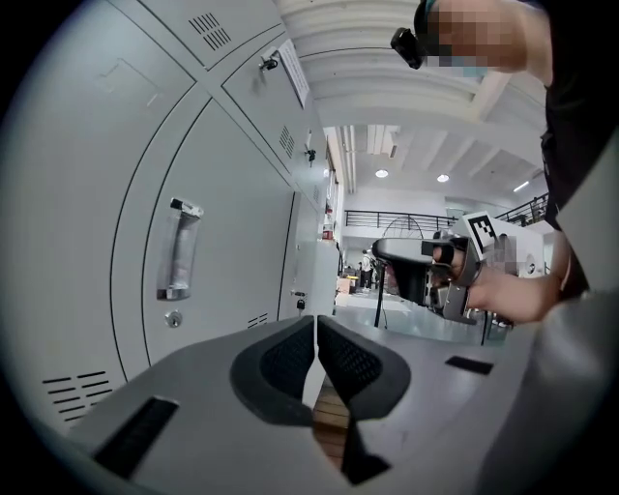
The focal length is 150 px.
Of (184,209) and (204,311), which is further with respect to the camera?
(204,311)

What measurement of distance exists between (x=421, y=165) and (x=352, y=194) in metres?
2.87

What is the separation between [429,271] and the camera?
0.20 m

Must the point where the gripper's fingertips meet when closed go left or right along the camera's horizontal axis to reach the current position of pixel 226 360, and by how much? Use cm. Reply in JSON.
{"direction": "left", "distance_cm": 4.8}

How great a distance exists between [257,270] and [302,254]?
0.22 m

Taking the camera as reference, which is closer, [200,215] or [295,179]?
[200,215]

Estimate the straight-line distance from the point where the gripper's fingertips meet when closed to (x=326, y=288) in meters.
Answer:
0.80

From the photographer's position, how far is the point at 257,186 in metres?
0.25

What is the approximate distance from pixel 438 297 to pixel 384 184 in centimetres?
645.0

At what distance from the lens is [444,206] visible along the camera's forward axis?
14.680 ft

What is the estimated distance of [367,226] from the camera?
18.236ft

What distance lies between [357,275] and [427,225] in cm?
339.2

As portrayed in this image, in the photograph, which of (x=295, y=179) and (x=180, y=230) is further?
(x=295, y=179)

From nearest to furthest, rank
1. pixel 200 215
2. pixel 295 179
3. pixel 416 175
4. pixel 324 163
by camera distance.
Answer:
pixel 200 215
pixel 295 179
pixel 324 163
pixel 416 175

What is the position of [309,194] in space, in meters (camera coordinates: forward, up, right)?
(0.520, 0.192, -0.010)

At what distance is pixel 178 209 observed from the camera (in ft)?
0.40

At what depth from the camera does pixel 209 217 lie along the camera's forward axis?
0.16m

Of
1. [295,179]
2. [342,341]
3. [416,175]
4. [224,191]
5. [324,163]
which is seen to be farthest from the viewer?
[416,175]

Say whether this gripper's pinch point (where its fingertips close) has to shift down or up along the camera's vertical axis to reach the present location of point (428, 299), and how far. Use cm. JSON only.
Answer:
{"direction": "down", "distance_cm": 3.2}

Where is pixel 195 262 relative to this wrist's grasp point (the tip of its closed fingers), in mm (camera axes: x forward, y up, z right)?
(39, 34, -148)

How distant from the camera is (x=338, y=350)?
81mm

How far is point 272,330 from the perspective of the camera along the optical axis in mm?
84

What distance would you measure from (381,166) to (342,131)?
82.09 inches

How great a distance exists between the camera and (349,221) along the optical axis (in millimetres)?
5825

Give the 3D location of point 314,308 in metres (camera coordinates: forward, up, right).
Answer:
(0.689, -0.309, 0.015)

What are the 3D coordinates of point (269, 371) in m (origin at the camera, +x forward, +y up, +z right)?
(0.060, -0.064, -0.022)

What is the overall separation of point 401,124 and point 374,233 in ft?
15.35
